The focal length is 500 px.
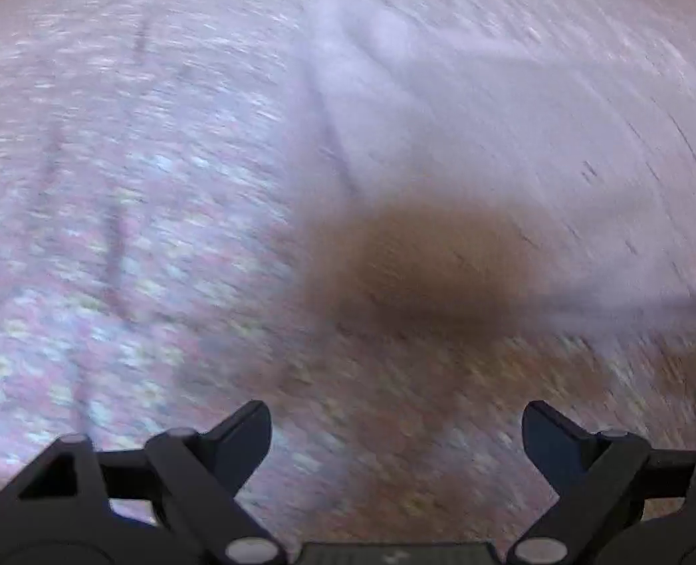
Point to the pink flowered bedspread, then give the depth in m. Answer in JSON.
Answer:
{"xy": [56, 211], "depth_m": 0.213}

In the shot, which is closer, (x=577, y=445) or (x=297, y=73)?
(x=577, y=445)

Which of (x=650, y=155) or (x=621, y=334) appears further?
(x=650, y=155)

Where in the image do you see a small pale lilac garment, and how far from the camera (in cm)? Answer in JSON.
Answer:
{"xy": [495, 144], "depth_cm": 26.6}

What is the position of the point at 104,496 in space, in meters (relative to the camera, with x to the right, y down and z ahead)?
(-0.042, 0.035, 0.070)

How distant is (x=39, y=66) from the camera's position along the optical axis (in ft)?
1.01

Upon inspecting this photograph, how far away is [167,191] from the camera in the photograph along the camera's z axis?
0.742 feet

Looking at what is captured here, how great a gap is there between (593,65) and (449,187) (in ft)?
0.75

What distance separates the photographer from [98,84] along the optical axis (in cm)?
28.7

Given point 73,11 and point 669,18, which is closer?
point 73,11

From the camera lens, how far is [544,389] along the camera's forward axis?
0.18 meters

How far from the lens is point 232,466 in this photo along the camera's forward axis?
0.11 m

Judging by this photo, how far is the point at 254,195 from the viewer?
9.01 inches

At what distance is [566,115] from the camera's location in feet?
0.96

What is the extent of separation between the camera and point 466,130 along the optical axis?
10.71 inches

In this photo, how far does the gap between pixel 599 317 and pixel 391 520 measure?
4.97 inches

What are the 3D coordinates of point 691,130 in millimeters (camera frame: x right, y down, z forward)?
(266, -123, 306)

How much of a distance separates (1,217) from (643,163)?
0.38m

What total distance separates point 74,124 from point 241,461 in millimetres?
248
